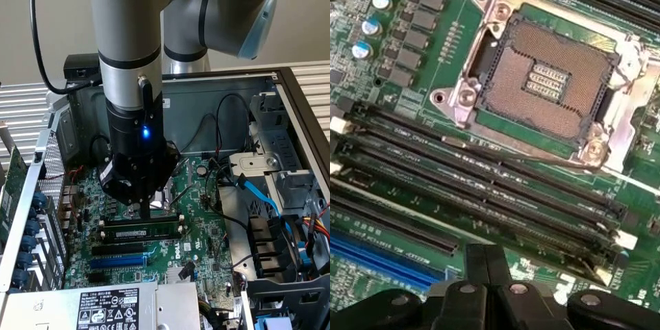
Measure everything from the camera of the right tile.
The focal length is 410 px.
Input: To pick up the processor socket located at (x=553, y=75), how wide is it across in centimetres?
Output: 8.7 centimeters.
